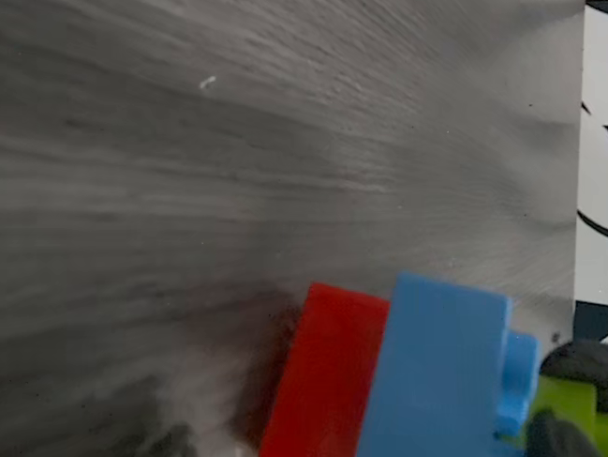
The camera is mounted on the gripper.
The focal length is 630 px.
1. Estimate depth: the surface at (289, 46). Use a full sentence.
Measured from the camera, the surface at (289, 46) is 11.8 centimeters away.
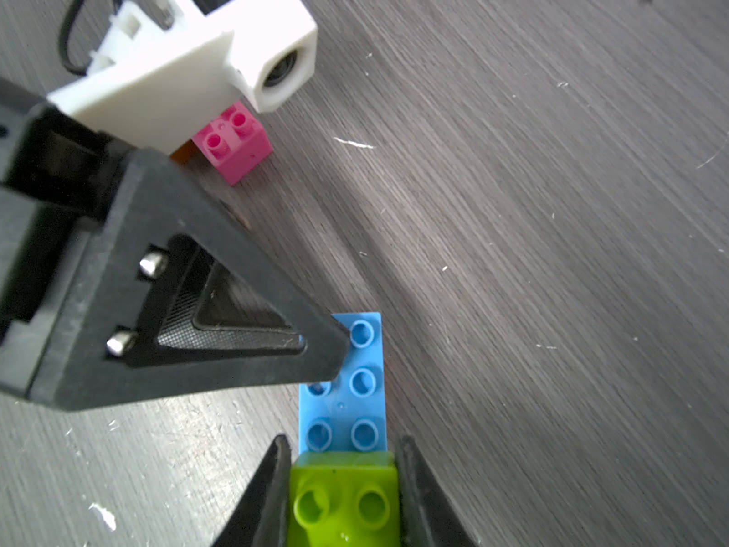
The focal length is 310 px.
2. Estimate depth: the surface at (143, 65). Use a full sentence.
Measured from the camera, the surface at (143, 65) is 8.4 centimeters away.
